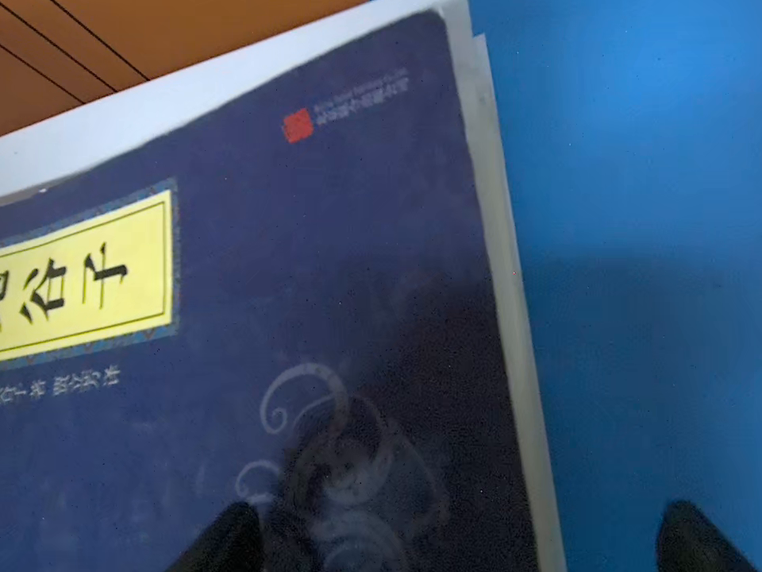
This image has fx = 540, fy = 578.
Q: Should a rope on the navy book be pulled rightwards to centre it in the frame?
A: Yes
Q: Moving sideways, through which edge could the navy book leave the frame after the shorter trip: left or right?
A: Left
